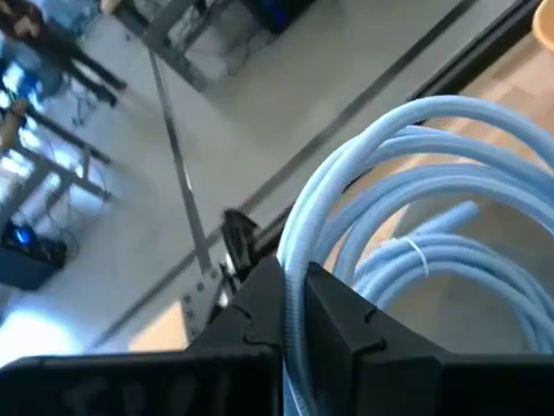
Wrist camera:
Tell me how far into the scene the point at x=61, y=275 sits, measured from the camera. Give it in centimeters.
275.7 cm.

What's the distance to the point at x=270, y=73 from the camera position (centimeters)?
231.0 cm.

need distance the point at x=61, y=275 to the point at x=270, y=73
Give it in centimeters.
213.5 cm.

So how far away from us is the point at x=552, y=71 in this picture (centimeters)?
29.4 cm.

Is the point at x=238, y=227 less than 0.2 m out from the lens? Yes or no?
No.

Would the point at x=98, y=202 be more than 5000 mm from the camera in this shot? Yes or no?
No.

